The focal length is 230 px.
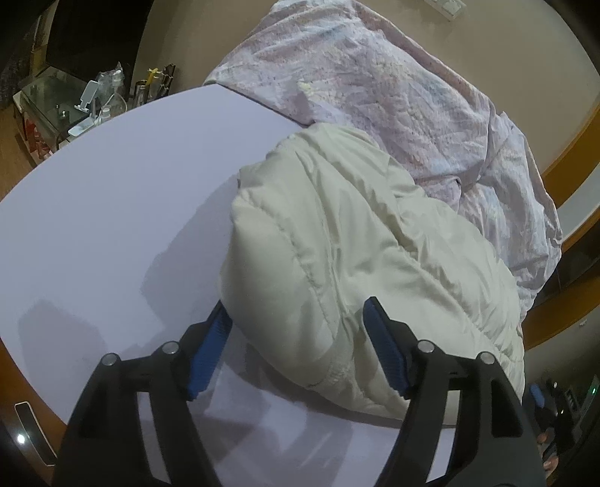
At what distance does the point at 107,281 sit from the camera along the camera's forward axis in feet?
0.380

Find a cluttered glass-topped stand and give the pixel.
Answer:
(71,109)

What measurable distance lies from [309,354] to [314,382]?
26 mm

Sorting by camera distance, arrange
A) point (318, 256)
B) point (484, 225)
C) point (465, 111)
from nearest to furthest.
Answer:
point (318, 256), point (465, 111), point (484, 225)

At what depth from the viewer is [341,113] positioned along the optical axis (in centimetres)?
36.4

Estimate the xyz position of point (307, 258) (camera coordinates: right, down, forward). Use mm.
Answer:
(4, 6, 108)

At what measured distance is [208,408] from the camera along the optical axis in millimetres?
110

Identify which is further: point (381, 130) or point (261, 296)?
point (381, 130)

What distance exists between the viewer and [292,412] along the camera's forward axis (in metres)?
0.133

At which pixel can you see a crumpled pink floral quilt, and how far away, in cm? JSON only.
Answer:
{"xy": [394, 86], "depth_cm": 32.1}

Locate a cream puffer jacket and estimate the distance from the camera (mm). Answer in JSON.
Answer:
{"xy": [338, 240], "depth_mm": 138}

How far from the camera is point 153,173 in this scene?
179mm

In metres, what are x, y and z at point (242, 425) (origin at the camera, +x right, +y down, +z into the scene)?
(-0.037, 0.117, 0.112)

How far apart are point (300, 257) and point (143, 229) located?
131 millimetres

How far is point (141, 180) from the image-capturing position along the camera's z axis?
0.554 ft

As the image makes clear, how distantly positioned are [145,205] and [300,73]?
13.75 inches

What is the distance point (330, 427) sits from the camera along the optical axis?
0.136m

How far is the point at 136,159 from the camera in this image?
176 millimetres

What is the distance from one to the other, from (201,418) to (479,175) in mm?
644

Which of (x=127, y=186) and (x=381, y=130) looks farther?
(x=381, y=130)

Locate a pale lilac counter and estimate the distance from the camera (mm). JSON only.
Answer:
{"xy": [113, 210], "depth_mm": 141}
